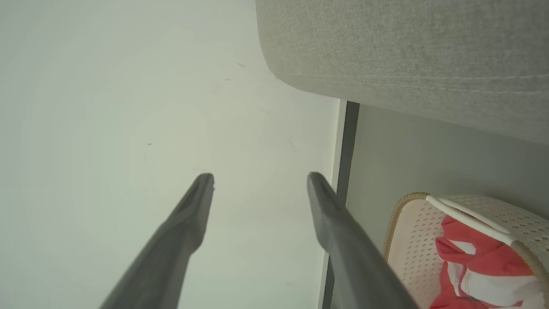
(1) More than 100 cm between the camera and the surface at (63, 48)?
Solution: No
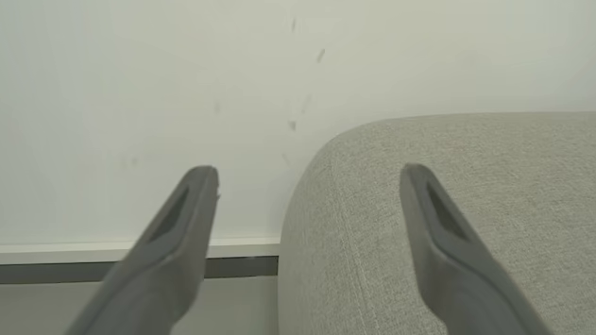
(2) More than 13 cm between the camera and the surface at (531, 226)?
Solution: Yes
